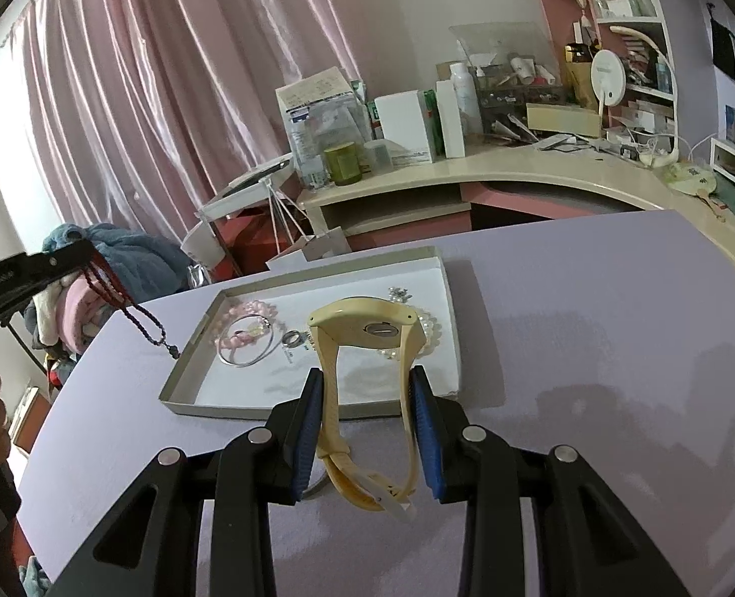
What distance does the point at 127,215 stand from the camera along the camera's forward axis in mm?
1068

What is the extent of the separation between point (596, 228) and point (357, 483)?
1.344ft

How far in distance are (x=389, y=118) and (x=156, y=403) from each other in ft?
2.394

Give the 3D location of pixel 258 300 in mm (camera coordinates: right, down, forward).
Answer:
(-141, 3, 383)

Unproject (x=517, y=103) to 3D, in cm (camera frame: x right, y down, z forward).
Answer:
(44.5, -58.0, 71.2)

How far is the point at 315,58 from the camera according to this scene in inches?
31.04

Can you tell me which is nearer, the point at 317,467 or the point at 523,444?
the point at 523,444

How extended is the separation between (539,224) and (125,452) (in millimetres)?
594

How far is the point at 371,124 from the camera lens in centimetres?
69.5

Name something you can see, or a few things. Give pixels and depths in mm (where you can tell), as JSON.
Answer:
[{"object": "shallow white tray", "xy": [227, 409], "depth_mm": 238}, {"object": "lilac table", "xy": [594, 349], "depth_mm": 205}, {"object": "cream wristwatch", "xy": [368, 324], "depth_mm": 123}, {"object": "strand", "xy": [132, 314]}, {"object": "pearl bracelet", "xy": [431, 331]}, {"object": "silver bangle", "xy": [248, 359]}]

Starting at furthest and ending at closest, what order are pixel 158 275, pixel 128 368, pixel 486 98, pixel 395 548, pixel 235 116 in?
pixel 158 275 → pixel 235 116 → pixel 486 98 → pixel 128 368 → pixel 395 548

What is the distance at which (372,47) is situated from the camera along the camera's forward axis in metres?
0.737

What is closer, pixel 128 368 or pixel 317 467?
pixel 317 467

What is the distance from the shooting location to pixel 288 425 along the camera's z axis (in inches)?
3.33

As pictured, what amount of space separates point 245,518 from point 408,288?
29.4cm

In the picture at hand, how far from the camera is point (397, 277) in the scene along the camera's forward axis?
1.144 ft

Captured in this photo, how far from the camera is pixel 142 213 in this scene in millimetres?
1079

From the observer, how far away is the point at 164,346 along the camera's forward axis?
391mm
